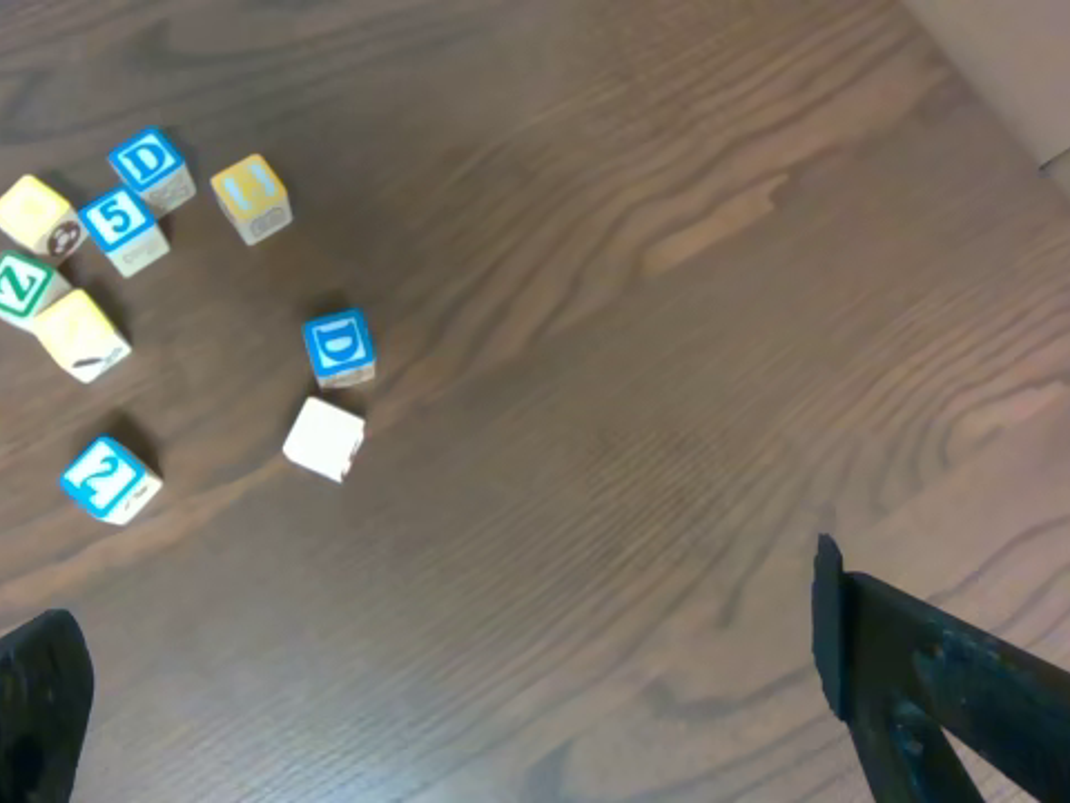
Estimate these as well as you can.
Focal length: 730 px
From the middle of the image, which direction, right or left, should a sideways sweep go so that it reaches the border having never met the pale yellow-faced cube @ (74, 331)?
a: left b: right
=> b
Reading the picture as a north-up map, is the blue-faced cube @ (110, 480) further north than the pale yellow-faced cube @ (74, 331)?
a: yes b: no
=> b
